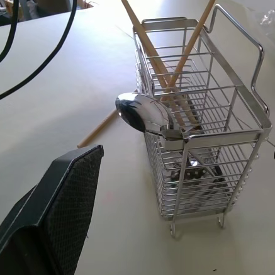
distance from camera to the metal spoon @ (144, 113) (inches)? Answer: 6.8 in
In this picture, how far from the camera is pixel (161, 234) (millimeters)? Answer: 264 mm
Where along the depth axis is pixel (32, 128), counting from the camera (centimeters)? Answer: 39.4 cm
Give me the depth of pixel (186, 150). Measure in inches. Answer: 6.7 in
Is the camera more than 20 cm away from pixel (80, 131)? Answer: yes
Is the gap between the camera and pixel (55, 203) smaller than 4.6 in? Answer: yes
